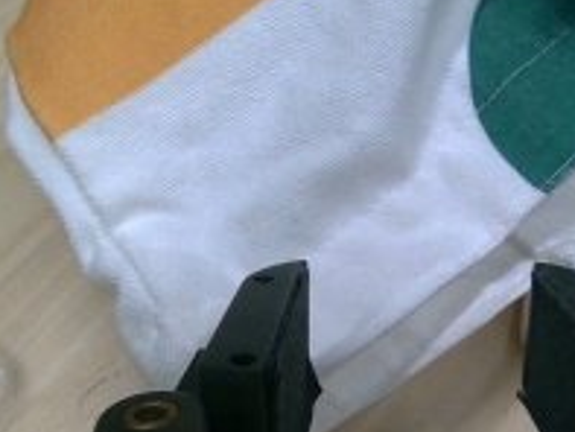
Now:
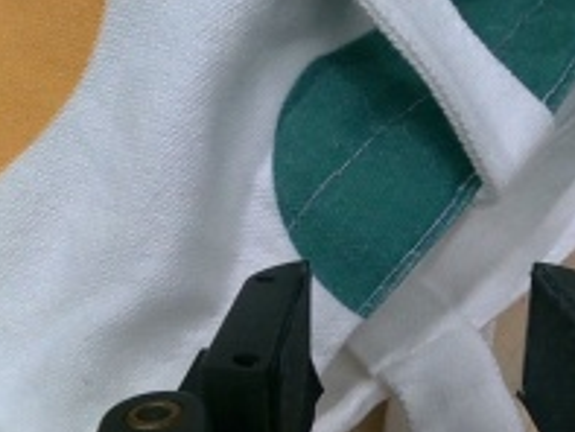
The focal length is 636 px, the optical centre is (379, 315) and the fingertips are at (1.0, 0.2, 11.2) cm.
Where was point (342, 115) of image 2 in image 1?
[532, 15]
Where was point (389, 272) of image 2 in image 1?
[571, 156]
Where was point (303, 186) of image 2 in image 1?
[495, 73]
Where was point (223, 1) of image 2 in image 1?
out of view
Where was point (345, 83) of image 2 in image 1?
out of view
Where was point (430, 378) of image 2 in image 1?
out of view
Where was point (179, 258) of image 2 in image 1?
[391, 117]
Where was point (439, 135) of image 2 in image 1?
out of view
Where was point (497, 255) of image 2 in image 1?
out of view
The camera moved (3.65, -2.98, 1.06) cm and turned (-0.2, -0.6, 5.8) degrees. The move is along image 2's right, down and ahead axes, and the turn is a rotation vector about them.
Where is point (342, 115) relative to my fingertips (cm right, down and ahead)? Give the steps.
Same point in image 1: (532, 15)
Lens distortion: small
Corrected for the turn = (532, 15) rotated by (0.2, 0.6, -5.8) degrees = (508, -3)
Shift in x = 508 − 342 = 166 px
Pixels from centre = 508 − 379 = 129 px
Depth = (focal length × move right − pixels from centre × move ahead) / shift = (636 × 3.65 − 129 × 1.06) / 166 = (2321.4 − 136.74) / 166 = 2184.66 / 166 = 13.2 cm
Right of the camera = (x − centre x) × depth / focal length = (342 − 379) × 13.2 / 636 = -0.8 cm
Down from the camera = (y − centre y) × depth / focal length = (115 − 315) × 13.2 / 636 = -4.2 cm
From the fingertips = (right, down, depth) − fingertips = (-0.8, -4.2, 13.2) − (1.0, 0.2, 11.2) = (-1.8, -4.4, 2.0) cm
Would closing now pinch that exact spot? no
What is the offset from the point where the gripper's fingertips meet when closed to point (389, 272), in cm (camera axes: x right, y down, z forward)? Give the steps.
Same point in image 1: (571, 156)
Lens distortion: small
Corrected for the turn = (571, 156) rotated by (0.2, 0.6, -5.8) degrees = (561, 134)
Shift in x = 561 − 389 = 172 px
Pixels from centre = 561 − 379 = 182 px
Depth = (focal length × move right − pixels from centre × move ahead) / shift = (636 × 3.65 − 182 × 1.06) / 172 = (2321.4 − 192.92) / 172 = 2128.48 / 172 = 12.4 cm
Right of the camera = (x − centre x) × depth / focal length = (389 − 379) × 12.4 / 636 = 0.2 cm
Down from the camera = (y − centre y) × depth / focal length = (272 − 315) × 12.4 / 636 = -0.8 cm
From the fingertips = (right, down, depth) − fingertips = (0.2, -0.8, 12.4) − (1.0, 0.2, 11.2) = (-0.8, -1.0, 1.2) cm
Would closing now pinch that exact spot? maybe
